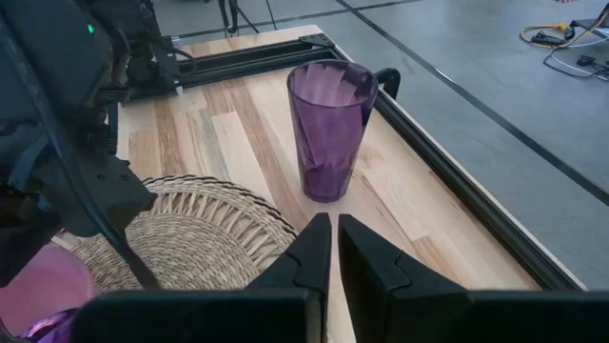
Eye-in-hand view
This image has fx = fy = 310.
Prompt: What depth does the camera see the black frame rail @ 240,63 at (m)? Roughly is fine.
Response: 0.61 metres

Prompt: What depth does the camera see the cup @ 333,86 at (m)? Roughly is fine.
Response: 0.33 metres

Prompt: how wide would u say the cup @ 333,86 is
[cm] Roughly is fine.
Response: 7 centimetres

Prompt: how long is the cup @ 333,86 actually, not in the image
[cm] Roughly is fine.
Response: 15 centimetres

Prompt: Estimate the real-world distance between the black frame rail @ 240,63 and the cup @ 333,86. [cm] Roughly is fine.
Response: 34 centimetres

